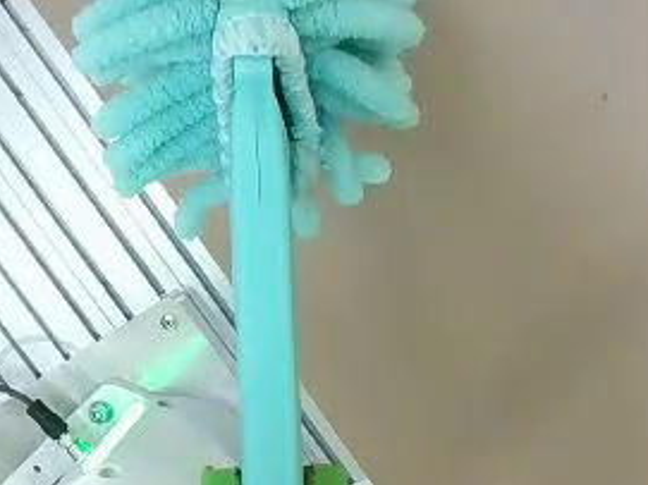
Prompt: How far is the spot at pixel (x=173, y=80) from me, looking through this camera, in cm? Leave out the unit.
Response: 14.1

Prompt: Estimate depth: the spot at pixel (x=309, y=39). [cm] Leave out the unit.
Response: 13.9

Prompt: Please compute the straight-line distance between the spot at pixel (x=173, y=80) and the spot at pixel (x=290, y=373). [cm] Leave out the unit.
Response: 5.2

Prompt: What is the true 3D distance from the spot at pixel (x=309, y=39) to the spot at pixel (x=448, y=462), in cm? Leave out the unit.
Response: 30.4

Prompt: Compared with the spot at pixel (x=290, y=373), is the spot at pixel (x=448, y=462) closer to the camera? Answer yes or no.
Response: no

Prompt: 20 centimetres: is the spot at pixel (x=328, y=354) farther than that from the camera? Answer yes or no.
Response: yes

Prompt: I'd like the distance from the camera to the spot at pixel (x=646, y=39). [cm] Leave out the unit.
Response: 33.3

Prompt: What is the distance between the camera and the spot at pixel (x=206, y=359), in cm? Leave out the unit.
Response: 55.8

